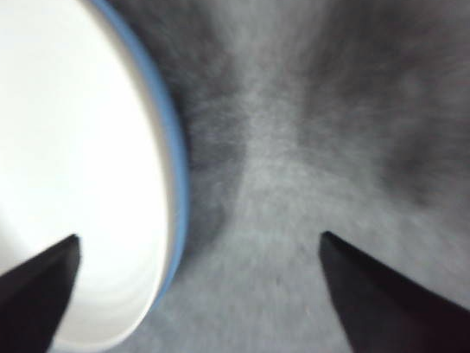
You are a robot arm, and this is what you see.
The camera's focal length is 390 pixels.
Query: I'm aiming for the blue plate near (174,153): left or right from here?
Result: left
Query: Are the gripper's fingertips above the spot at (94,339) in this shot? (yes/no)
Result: Yes
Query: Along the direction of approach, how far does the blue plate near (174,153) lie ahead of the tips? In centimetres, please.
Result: 3.7
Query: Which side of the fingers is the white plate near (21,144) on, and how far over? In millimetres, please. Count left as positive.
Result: 110
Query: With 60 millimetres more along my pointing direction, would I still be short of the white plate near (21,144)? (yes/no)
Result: Yes
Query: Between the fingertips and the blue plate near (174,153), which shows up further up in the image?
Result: The blue plate near (174,153)
